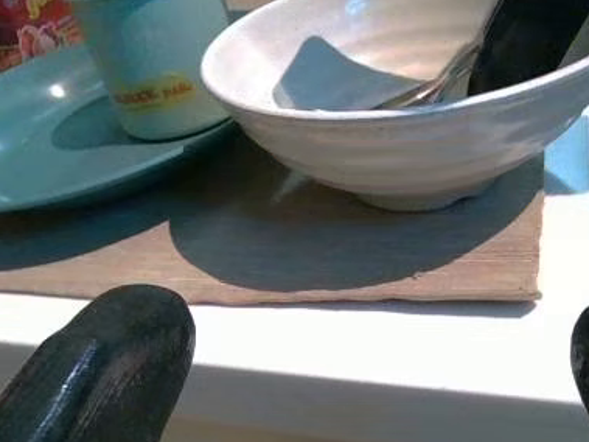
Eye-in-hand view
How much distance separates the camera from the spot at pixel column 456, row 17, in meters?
approx. 0.294 m
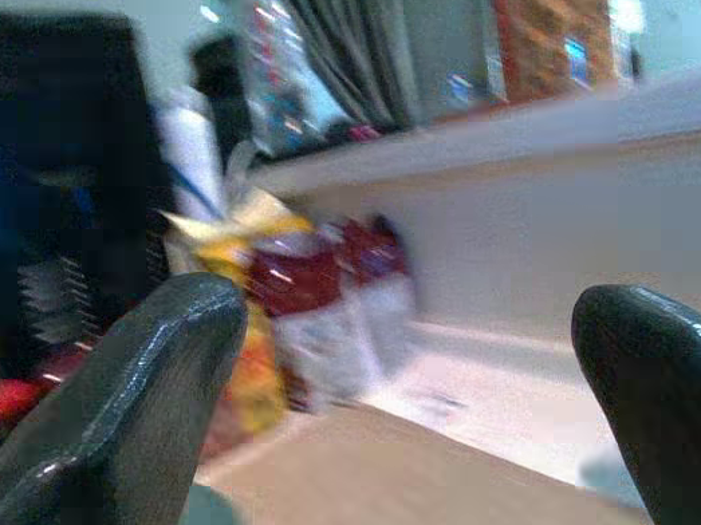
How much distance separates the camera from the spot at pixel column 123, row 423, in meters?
approx. 0.062 m
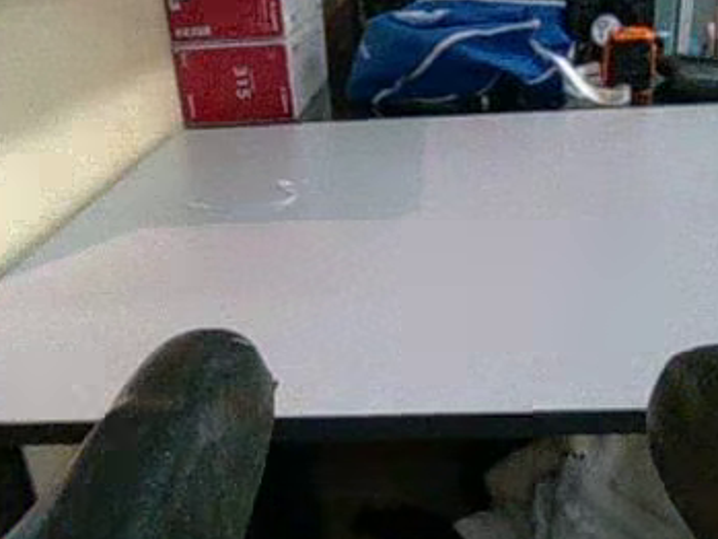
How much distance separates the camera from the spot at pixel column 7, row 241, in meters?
approx. 0.677 m
